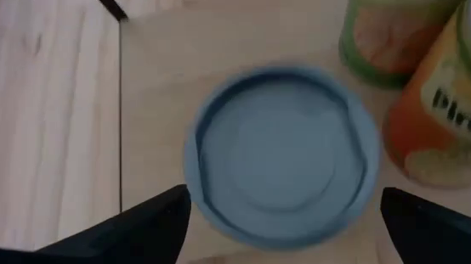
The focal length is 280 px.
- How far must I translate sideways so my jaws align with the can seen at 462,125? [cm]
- right 6.0 centimetres
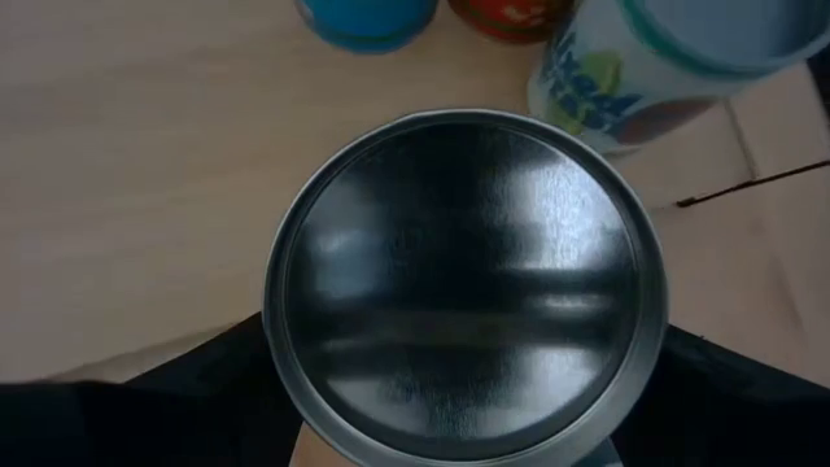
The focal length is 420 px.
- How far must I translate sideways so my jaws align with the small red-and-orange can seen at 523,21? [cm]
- right 3.5 centimetres
